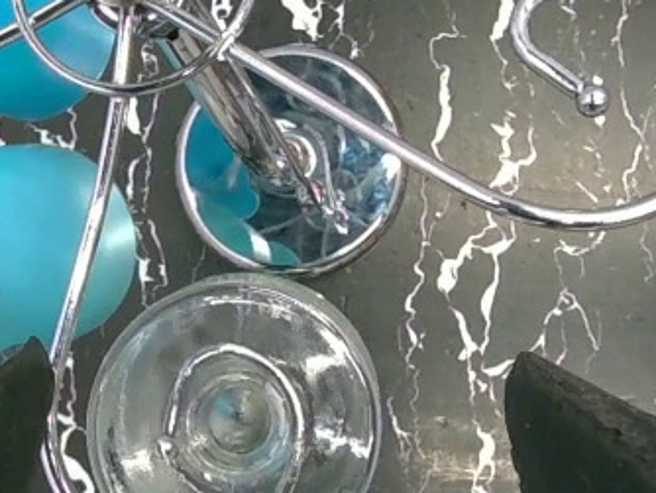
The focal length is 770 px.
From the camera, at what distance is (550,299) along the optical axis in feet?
1.55

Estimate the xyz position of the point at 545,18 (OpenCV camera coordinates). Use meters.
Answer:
(0.132, -0.138, 0.478)

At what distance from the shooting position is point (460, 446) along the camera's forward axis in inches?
18.67

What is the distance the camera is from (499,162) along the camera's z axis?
0.48m

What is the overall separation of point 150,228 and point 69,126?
8.7cm

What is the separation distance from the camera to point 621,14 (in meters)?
0.48

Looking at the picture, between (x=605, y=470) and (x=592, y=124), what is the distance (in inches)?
15.95

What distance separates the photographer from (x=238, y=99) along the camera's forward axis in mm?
212

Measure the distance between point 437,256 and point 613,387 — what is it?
0.13m

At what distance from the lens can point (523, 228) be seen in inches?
18.73

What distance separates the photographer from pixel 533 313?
0.47 meters

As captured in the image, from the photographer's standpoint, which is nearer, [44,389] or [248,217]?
[44,389]

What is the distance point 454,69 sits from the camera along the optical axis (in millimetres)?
482

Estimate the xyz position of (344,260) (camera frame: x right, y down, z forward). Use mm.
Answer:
(10, 9, 475)

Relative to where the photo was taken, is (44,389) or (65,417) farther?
(65,417)

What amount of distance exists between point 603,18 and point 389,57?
130 millimetres

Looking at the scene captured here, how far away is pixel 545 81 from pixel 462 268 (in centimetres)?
12.4

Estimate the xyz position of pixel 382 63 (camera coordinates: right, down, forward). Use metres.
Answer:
(0.033, -0.114, 0.486)

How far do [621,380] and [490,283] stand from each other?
0.316 ft

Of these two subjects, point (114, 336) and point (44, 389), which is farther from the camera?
point (114, 336)

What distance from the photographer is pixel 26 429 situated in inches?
5.14
